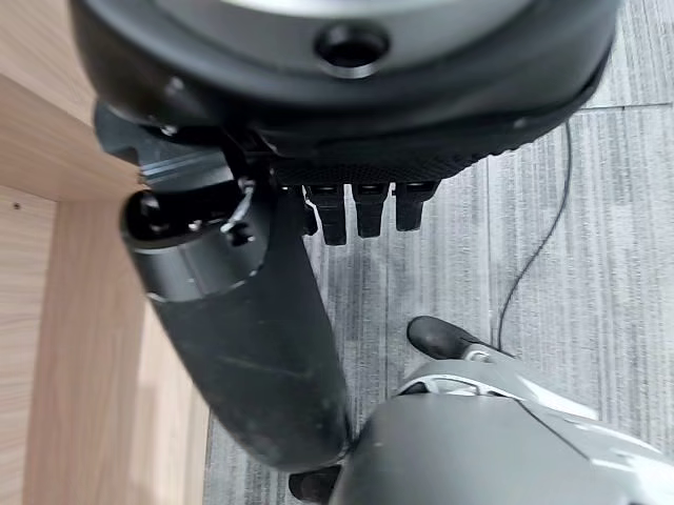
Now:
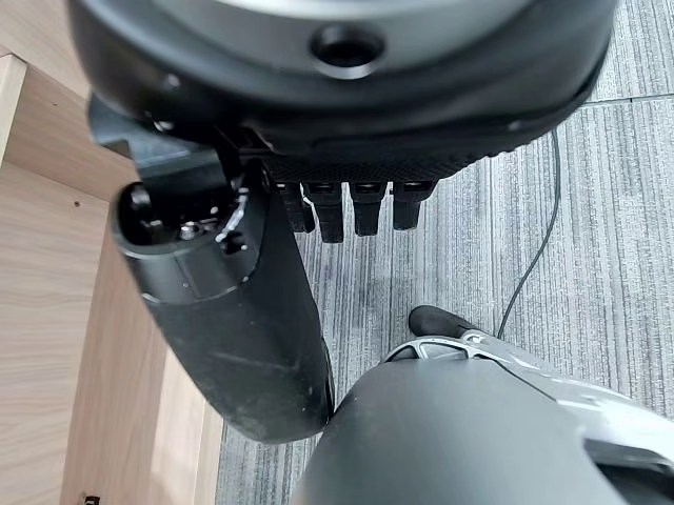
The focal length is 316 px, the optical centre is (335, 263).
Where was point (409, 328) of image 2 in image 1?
[407, 340]
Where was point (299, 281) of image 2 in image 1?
on the gripper
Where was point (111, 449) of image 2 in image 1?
[76, 492]
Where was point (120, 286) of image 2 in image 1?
[76, 302]
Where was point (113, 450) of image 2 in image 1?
[79, 493]
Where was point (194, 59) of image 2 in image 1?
on the gripper
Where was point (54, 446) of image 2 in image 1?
[7, 492]
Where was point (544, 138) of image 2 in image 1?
[541, 144]
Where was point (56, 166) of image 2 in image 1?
out of view
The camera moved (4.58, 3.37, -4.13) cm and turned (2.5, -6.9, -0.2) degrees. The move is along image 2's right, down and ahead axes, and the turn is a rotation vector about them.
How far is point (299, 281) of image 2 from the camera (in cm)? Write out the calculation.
In image 1: it moves with the camera, so can't triangulate
Depth by eye ~ 7.3 cm
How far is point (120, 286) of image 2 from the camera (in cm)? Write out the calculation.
In image 1: (76, 302)
Lens distortion: small
Without the rotation = (76, 302) rotated by (-2.5, 6.9, 0.2) degrees = (133, 311)
Parallax in y = 311 - 286 = 25 px
Pixels from centre = 311 - 263 = 48 px
Depth = (focal length * move down - pixels from centre * move ahead) / parallax = (316 * 3.37 - 48 * (-4.13)) / 25 = (1064.92 - (-198.24)) / 25 = 1263.16 / 25 = 50.5 cm
